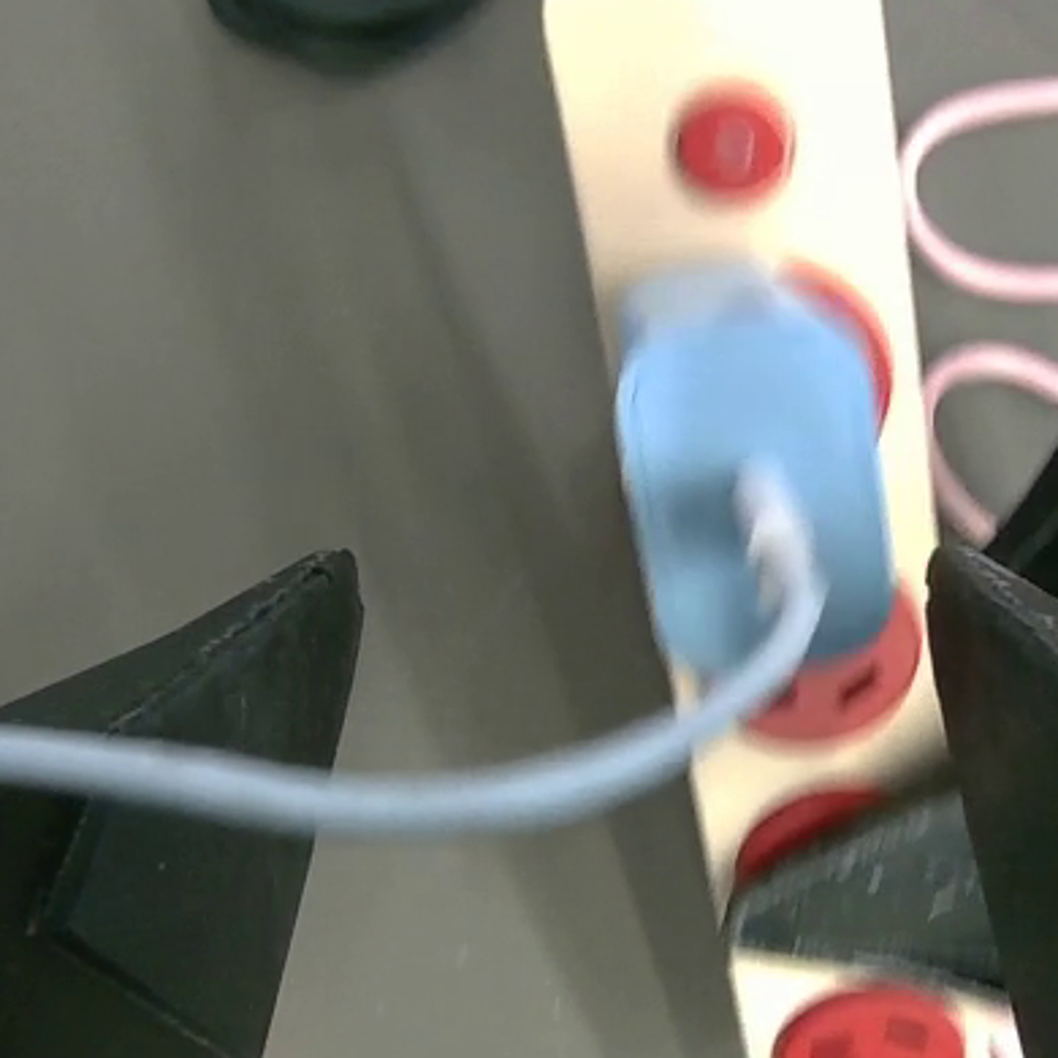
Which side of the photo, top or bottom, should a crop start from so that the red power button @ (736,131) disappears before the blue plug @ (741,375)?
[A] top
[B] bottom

A

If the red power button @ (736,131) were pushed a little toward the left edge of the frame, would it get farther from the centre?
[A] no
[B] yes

A

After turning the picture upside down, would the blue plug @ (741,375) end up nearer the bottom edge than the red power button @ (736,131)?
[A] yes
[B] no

B

